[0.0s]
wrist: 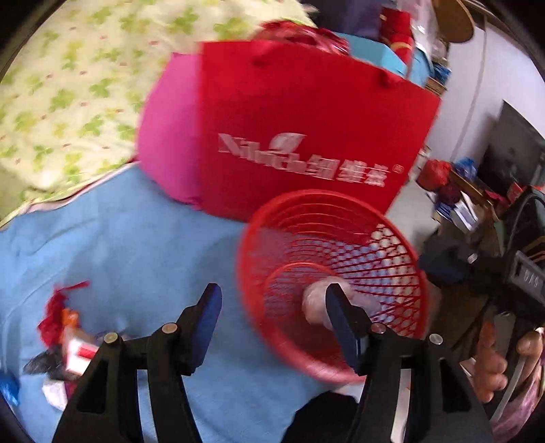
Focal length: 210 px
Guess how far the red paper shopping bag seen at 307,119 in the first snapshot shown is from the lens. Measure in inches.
8.2 inches

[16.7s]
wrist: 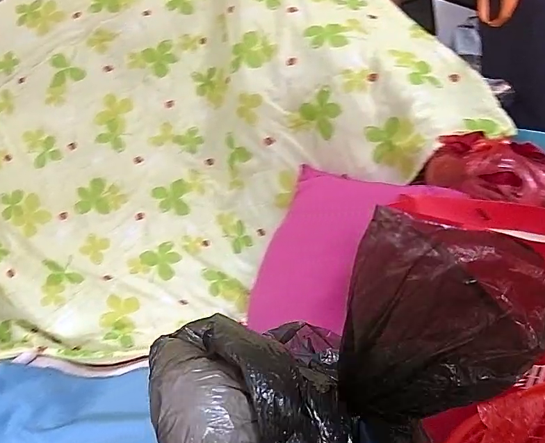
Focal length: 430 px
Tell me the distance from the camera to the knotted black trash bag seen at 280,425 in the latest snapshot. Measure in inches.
3.3 inches

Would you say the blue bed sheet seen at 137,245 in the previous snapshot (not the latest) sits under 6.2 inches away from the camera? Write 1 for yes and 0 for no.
0

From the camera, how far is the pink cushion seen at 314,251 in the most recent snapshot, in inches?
26.4 inches

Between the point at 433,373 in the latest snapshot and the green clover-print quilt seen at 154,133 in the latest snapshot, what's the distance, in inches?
41.0 inches

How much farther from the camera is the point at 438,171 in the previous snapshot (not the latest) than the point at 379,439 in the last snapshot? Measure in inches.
48.0 inches

